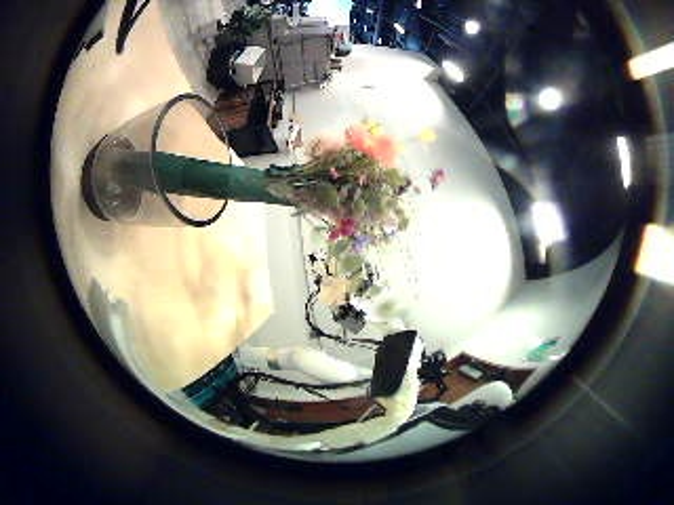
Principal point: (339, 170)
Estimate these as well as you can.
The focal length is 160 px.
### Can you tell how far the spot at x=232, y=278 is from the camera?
42.5 cm

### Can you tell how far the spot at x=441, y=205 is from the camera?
144.3 cm

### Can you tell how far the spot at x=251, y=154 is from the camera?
164.5 cm

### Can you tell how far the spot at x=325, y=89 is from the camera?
225.6 cm

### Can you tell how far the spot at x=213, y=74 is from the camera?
122.5 cm

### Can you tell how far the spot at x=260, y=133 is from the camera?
140.5 cm

